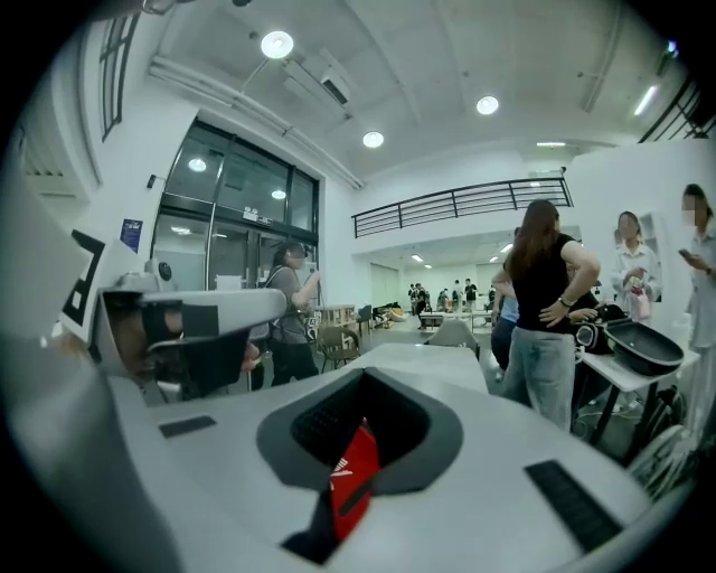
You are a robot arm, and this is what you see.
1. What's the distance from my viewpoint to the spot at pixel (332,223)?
4.50 m.
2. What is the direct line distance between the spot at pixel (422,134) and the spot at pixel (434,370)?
5.24 m.
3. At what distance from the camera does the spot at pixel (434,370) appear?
0.73 m.
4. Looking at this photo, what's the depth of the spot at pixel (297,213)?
4.02 m.
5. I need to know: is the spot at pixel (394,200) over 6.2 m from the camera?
No.
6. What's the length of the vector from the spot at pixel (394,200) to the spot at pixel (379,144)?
1.64 m.
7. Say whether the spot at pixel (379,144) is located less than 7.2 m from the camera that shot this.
Yes.
